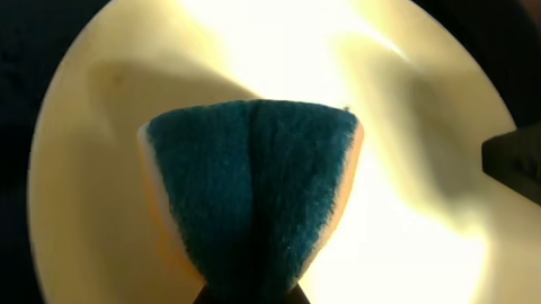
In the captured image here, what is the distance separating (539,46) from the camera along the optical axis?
20.3cm

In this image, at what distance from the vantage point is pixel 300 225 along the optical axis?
76 mm

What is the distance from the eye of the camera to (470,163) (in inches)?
6.58

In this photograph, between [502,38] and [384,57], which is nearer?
[384,57]

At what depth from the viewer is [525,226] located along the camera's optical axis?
0.15 m

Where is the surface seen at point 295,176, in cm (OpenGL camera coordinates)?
(0.5, -0.5, -7.9)

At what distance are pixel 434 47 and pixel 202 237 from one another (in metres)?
0.14

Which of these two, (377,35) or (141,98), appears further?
(377,35)

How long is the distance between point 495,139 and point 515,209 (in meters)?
0.03

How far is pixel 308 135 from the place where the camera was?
3.22 inches

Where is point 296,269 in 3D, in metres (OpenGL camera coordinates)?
(0.005, -0.024, -0.074)

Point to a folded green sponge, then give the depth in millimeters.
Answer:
(253,191), 78 millimeters

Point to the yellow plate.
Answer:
(427,269)

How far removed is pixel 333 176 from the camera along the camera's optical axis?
0.264 feet

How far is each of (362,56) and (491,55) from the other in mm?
95

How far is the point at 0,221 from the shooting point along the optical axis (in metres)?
0.10

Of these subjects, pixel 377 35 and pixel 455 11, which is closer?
pixel 377 35

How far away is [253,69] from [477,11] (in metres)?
0.14

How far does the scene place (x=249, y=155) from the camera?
0.08 m
